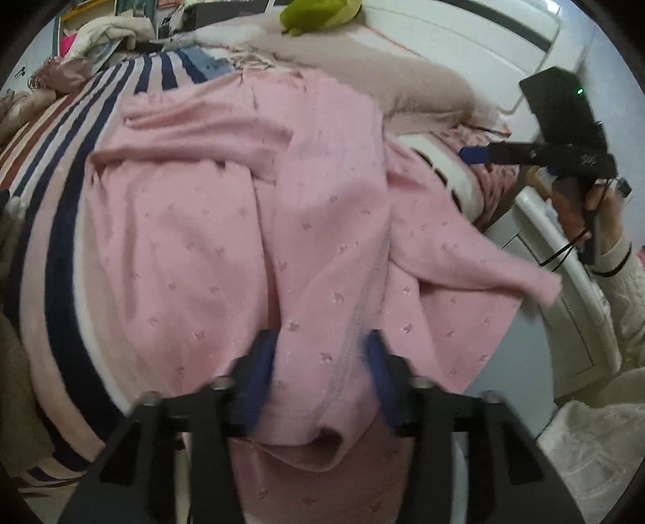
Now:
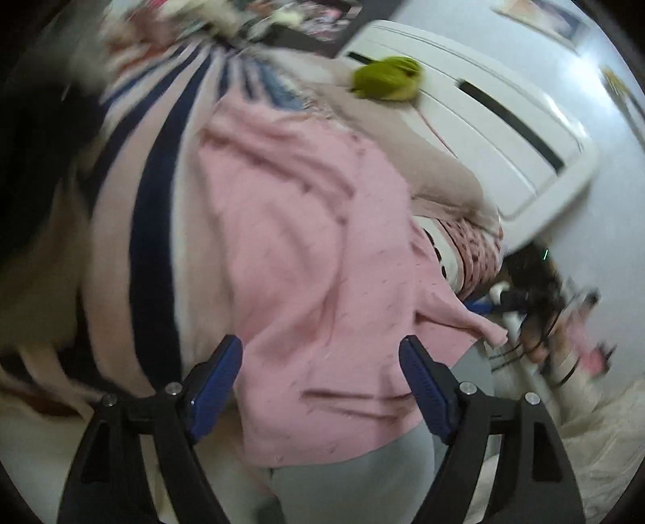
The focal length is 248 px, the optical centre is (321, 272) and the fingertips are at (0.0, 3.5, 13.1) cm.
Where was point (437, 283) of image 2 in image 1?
[449, 221]
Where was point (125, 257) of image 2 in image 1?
[49, 352]
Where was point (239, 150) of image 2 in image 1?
[136, 158]
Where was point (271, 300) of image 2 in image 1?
[200, 345]
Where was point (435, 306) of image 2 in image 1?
[449, 266]
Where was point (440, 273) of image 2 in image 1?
[449, 203]
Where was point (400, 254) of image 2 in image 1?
[373, 199]
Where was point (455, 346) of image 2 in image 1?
[491, 320]
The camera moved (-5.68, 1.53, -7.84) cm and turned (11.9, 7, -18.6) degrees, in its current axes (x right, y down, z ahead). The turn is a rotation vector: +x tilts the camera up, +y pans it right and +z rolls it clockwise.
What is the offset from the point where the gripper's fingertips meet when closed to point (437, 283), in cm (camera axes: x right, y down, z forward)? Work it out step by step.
In image 1: (449, 221)
Lens distortion: too large to triangulate
Estimated depth ≈ 27.3 cm
Right of the camera ≈ 14.0 cm
Down from the camera ≈ 1.4 cm
Offset = (right, down, depth) - fingertips = (14.0, 1.4, 27.3) - (0.0, 3.5, 13.1) = (14.0, -2.1, 14.2) cm
Would the fingertips close on that exact spot? no
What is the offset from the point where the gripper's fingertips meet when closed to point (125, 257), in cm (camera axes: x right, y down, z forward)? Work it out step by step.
In image 1: (49, 352)
Lens distortion: too large to triangulate
Estimated depth ≈ 12.5 cm
Right of the camera ≈ -12.9 cm
Down from the camera ≈ -1.0 cm
Offset = (right, down, depth) - fingertips = (-12.9, -1.0, 12.5) - (0.0, 3.5, 13.1) = (-12.9, -4.5, -0.6) cm
Would the fingertips close on that exact spot? no
